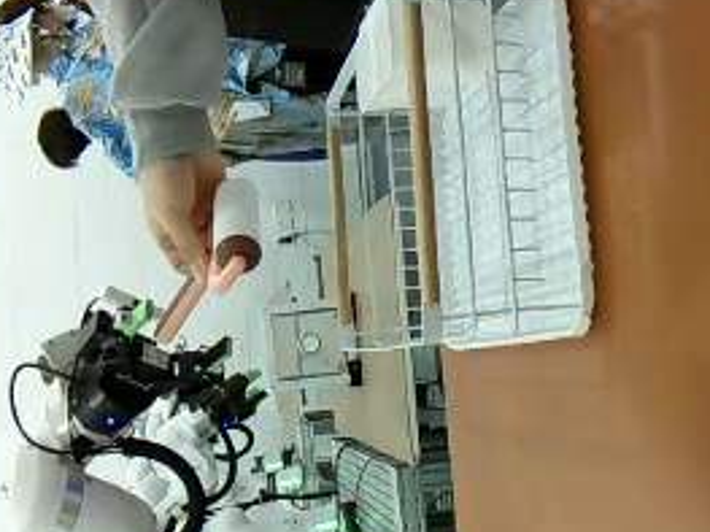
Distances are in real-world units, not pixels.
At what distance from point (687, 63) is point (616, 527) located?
1.300ft

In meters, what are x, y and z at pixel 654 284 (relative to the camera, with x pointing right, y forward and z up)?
(0.223, 0.707, -0.013)

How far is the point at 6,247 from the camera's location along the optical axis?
3851 mm

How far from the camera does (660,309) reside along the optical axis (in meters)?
0.695

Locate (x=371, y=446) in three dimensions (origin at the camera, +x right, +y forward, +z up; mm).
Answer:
(38, 2537, -473)

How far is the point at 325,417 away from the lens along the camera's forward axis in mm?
3265

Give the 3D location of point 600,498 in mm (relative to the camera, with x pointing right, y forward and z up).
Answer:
(214, 822, -204)

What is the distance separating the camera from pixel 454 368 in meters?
1.302

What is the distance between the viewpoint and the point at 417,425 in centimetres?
219.9

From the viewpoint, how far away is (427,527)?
7.428ft

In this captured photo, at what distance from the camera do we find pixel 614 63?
0.758 m

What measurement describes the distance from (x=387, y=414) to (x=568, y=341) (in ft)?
4.965

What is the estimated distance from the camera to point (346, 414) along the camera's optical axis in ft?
9.281

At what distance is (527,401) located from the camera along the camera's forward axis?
101.3 centimetres
